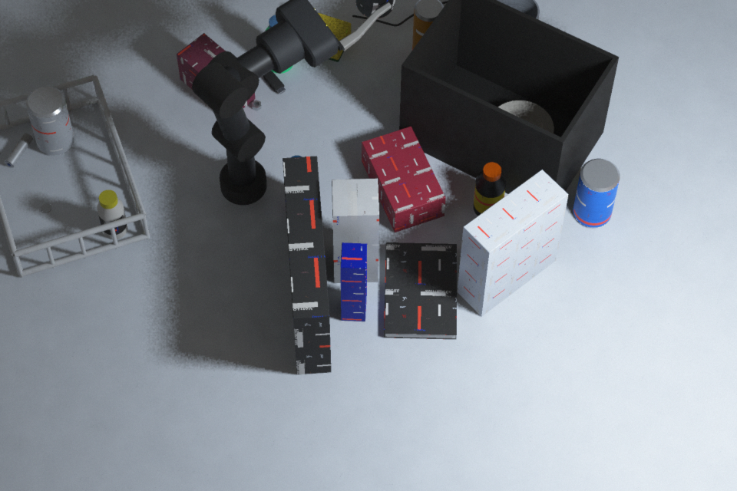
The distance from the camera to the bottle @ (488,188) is 3.0 m.
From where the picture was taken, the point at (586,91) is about 3.1 m away.
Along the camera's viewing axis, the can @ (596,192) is 2.9 m out.
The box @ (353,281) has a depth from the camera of 2.8 m.
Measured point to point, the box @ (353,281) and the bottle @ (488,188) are 0.3 m apart.
